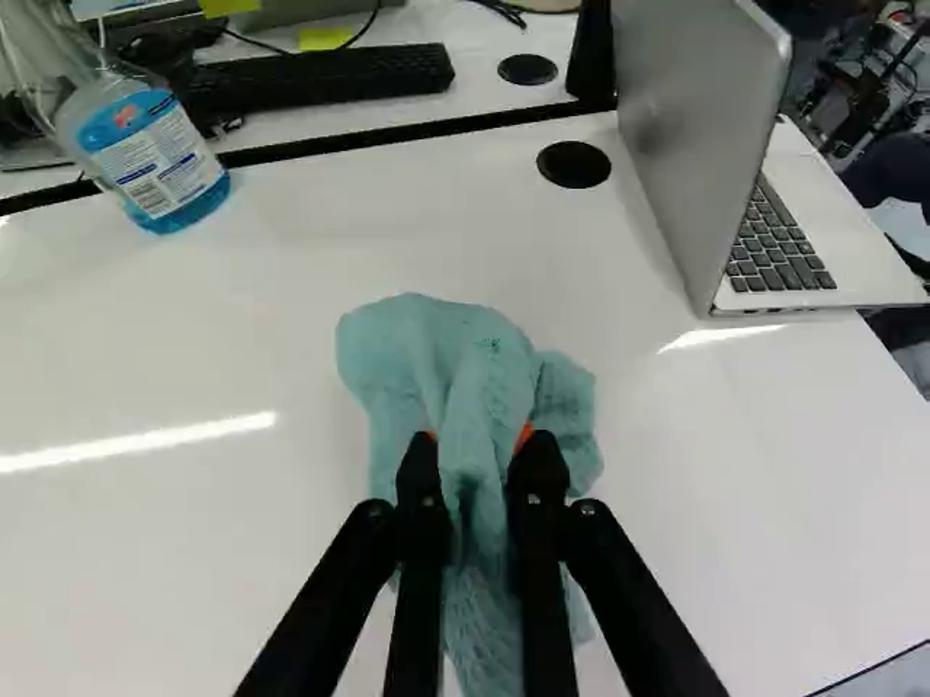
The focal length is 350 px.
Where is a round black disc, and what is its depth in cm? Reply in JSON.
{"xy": [574, 164], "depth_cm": 41.5}
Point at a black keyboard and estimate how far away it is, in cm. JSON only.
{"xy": [320, 83], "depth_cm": 45.3}
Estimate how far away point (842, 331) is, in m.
0.31
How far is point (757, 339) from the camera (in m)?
0.30
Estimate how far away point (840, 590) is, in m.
0.22
